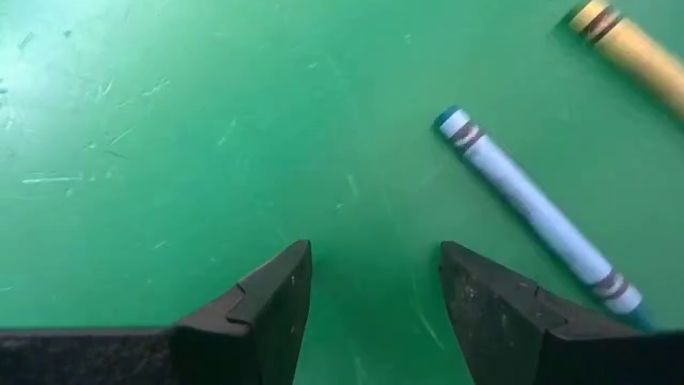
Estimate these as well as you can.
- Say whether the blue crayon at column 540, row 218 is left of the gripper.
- No.
